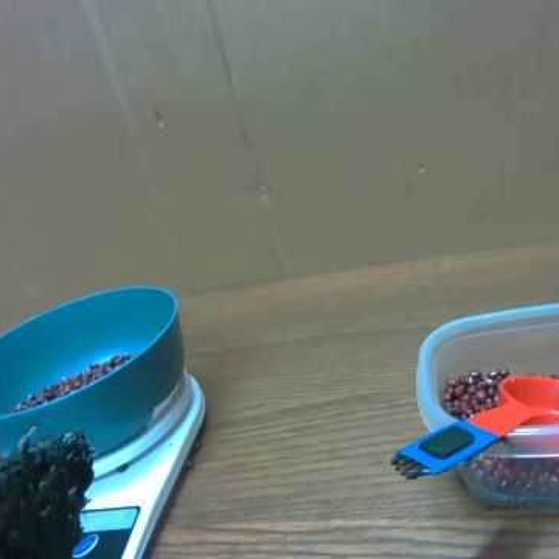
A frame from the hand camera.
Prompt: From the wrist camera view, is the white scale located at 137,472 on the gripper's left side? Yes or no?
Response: Yes

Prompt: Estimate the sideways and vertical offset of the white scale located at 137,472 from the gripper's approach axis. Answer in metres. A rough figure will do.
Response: 0.14 metres to the left; 0.20 metres down

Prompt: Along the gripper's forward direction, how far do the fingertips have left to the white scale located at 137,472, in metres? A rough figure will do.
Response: 0.19 metres

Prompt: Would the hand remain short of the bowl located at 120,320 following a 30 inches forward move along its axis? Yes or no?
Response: No

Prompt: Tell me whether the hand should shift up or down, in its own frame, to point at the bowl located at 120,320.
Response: Down

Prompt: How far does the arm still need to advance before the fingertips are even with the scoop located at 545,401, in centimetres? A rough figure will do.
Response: 16 centimetres

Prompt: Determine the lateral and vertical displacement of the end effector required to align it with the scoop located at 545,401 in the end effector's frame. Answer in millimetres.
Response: 115 millimetres to the right; 109 millimetres down

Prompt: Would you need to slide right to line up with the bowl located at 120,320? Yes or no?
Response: No

